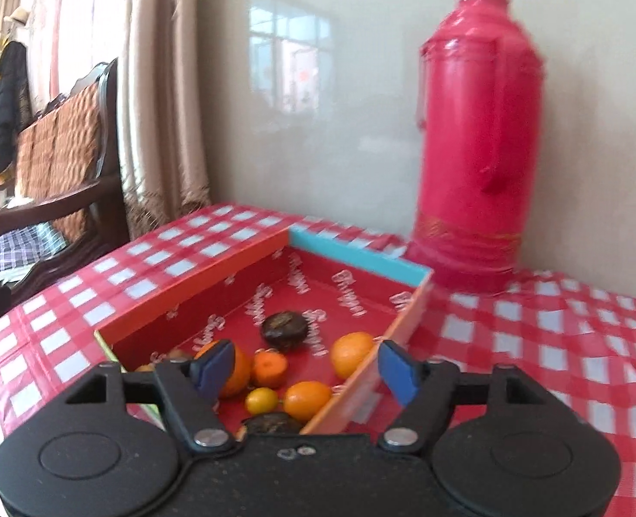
Question: What's the depth to the small fruit at column 269, row 368?
A: 23.1 centimeters B: 44.2 centimeters
Answer: A

Question: Give me the range from the camera to the surface at column 251, row 36.
A: 492.2 centimeters B: 232.1 centimeters C: 51.6 centimeters D: 109.5 centimeters
Answer: C

Question: how far is the box at column 194, row 285 from the small fruit at column 269, row 368 in real life
A: 19.0 centimeters B: 10.4 centimeters C: 34.5 centimeters
Answer: B

Question: Of the two, the dark fruit at column 284, row 330 and the kumquat at column 261, row 400, which is closest to the camera?
A: the kumquat B: the dark fruit
Answer: A

Question: Depth comparison between the surface at column 229, row 219 and the surface at column 521, row 283: which is farther?
A: the surface at column 521, row 283 B: the surface at column 229, row 219
Answer: B

Question: Can you tell how far the orange at column 350, row 353 is from the camera?
A: 23.0 centimeters B: 14.2 centimeters C: 8.8 centimeters D: 37.1 centimeters
Answer: A

Question: In this picture, how far from the camera is the table at column 552, row 334?
A: 28.0 centimeters B: 56.8 centimeters
Answer: A

